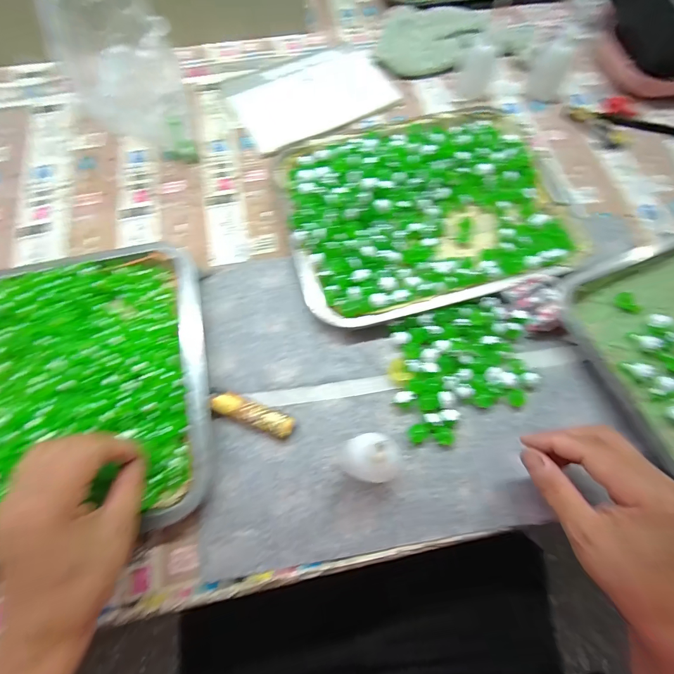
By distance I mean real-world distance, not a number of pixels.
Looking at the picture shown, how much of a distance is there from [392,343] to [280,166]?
9.40 inches

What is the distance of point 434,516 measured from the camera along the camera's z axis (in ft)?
0.969

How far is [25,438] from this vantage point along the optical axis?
0.290m

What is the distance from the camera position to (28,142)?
17.38 inches

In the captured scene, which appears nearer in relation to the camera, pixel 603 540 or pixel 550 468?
pixel 603 540

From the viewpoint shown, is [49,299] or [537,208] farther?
[537,208]

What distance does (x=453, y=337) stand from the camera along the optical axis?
0.346 m

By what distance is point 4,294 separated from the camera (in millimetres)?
339

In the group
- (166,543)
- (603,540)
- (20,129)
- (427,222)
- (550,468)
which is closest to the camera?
(603,540)

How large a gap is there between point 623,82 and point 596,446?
1.663 feet

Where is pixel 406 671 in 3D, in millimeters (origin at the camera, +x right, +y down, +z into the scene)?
(82, 397, 433)

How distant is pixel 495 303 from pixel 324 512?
25.1cm

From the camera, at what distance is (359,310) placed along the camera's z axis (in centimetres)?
34.4

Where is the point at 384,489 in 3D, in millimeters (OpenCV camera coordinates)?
(40, 127, 303)

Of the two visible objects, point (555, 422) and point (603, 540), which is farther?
point (555, 422)

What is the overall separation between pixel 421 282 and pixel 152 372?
10.30 inches

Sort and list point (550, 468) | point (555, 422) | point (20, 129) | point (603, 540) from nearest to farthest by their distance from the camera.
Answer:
1. point (603, 540)
2. point (550, 468)
3. point (555, 422)
4. point (20, 129)

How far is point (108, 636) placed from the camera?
81.6 cm

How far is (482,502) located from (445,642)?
266 millimetres

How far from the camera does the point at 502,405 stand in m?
0.333

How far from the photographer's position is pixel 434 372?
33.3 cm

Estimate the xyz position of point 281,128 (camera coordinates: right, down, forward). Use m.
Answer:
(-0.068, -0.257, 0.449)

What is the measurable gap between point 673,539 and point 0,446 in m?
0.473
